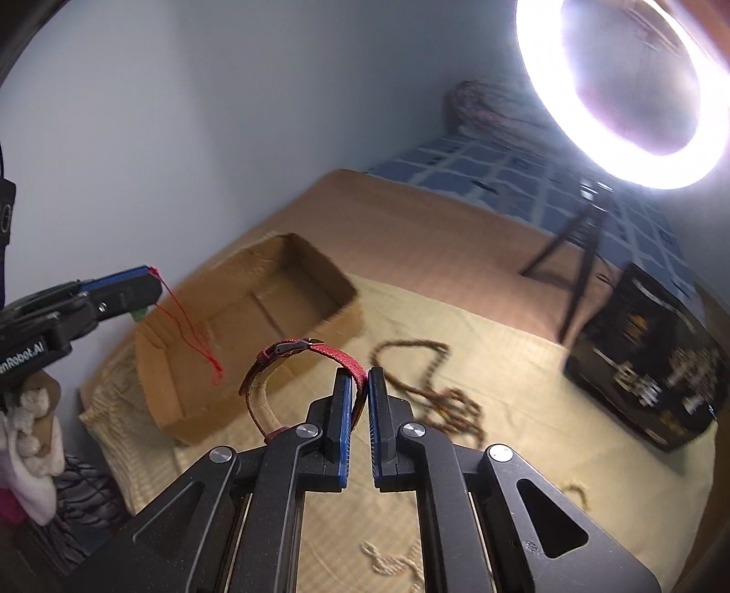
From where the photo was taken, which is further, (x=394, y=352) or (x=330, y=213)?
(x=330, y=213)

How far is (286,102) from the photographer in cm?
43.0

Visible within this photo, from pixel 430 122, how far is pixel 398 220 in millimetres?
645

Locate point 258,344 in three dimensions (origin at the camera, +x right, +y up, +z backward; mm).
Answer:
(-121, -50, -321)

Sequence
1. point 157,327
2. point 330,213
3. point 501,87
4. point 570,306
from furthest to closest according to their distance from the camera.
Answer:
point 501,87, point 330,213, point 157,327, point 570,306

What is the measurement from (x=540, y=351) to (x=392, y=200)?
386 millimetres

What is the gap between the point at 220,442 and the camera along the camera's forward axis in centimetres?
24.8

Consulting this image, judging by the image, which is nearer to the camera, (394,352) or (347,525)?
(347,525)

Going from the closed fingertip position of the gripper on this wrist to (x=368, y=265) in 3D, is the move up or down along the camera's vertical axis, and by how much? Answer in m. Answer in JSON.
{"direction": "up", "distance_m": 0.091}

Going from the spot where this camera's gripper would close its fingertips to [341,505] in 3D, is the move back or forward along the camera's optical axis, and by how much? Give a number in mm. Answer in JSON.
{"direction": "forward", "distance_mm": 74}

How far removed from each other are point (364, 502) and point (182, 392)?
0.243 meters

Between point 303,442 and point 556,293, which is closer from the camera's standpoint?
point 303,442

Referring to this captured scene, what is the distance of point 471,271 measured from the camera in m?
0.384

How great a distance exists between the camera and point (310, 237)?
46.4cm

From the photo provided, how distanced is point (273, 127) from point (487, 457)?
1.875ft

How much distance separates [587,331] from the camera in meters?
0.218

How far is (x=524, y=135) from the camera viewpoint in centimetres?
74.7

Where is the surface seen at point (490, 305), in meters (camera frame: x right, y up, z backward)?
(0.171, -0.003, -0.339)

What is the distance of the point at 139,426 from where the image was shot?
0.250 m

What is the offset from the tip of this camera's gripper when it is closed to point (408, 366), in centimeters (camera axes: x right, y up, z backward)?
(5.2, -3.1, -16.4)

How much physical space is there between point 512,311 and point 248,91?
55.0cm

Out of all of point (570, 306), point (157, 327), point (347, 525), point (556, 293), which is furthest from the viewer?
point (556, 293)

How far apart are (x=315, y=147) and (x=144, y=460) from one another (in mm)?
641

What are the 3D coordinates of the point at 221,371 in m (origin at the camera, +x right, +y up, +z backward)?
(-0.164, -0.080, -0.298)

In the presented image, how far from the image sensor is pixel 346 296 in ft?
1.029

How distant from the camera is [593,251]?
0.235m

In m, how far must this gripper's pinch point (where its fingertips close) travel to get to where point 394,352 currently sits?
0.182
